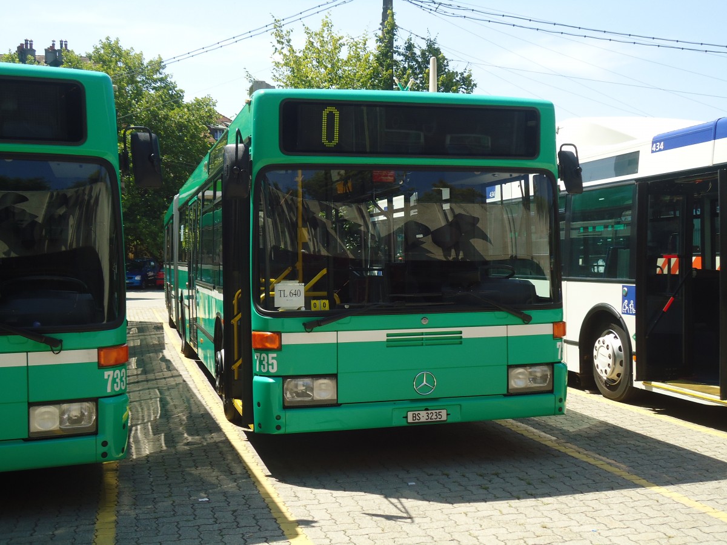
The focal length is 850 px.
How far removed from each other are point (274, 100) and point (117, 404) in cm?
256

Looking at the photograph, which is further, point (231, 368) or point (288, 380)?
point (231, 368)

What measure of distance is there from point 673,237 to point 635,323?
1.02 metres

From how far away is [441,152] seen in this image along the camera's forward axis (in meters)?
6.86

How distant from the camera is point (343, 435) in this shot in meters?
8.28

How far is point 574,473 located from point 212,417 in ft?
13.9

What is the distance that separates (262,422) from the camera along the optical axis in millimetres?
6453

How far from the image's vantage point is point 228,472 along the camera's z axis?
681cm

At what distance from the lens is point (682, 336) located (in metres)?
9.32

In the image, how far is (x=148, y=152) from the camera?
20.0 ft

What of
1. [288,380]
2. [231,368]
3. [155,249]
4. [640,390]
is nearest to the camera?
[288,380]

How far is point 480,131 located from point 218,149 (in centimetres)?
342

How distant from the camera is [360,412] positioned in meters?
6.54

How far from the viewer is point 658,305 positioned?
9.28 meters

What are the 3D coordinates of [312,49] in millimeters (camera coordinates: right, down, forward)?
(-1789, -7897, 30094)

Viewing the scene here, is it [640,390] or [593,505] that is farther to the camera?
[640,390]

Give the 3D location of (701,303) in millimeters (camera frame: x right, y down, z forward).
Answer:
(3716, 343, 9344)

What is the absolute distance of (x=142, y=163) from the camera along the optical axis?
239 inches

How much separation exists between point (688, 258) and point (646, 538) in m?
4.88

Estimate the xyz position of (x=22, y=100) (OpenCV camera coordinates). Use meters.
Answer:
(-2.28, -1.15, 5.69)

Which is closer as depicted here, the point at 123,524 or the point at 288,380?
the point at 123,524

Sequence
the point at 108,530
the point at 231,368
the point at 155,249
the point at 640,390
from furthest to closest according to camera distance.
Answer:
the point at 155,249, the point at 640,390, the point at 231,368, the point at 108,530

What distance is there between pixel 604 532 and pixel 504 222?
8.70 feet
